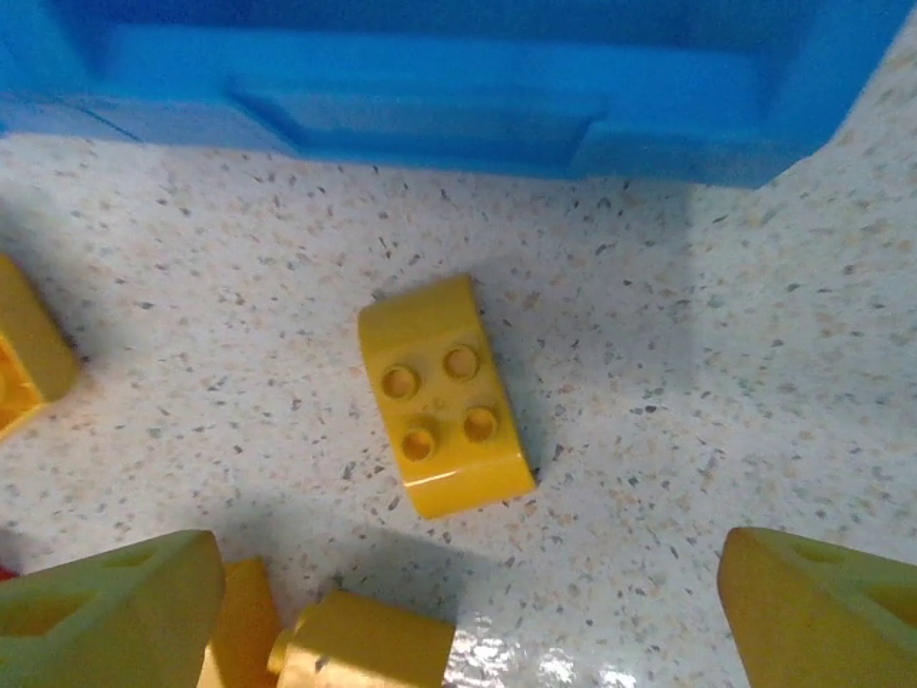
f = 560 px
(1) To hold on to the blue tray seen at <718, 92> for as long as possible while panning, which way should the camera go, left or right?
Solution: Right.
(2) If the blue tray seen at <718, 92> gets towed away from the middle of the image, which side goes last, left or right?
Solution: Left.
